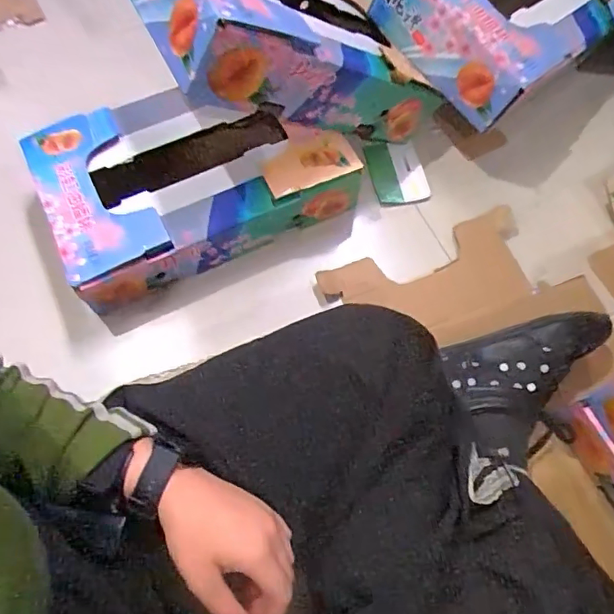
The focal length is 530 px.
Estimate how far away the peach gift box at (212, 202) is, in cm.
73.6
